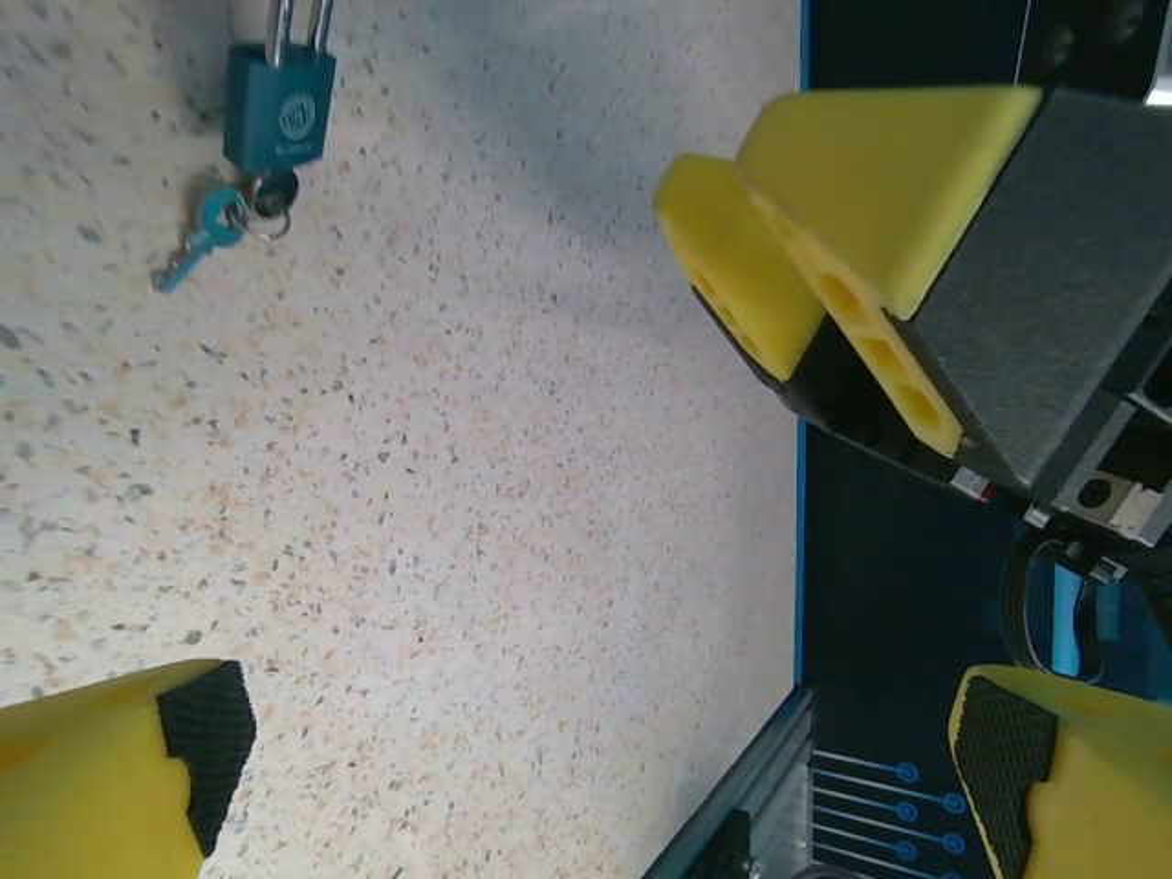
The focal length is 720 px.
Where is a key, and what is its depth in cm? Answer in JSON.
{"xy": [222, 211], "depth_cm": 16.4}
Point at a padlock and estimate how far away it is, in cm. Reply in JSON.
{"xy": [279, 77], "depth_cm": 14.9}
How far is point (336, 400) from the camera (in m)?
0.20
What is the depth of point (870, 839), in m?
0.66
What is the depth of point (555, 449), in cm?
29.4
